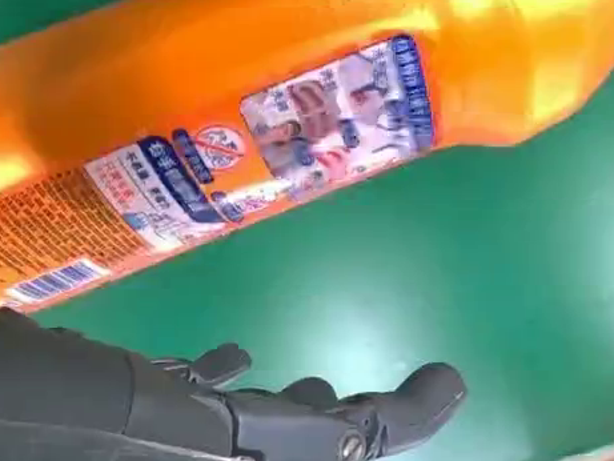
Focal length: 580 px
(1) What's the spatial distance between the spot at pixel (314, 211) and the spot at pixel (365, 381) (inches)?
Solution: 7.7 inches
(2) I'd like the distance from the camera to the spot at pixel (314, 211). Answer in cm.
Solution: 29.8 centimeters
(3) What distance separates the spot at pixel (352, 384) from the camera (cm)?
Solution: 44.0 centimeters
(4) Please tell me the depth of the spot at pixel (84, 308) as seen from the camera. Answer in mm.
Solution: 335 millimeters
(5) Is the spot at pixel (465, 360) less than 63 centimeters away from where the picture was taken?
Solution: Yes
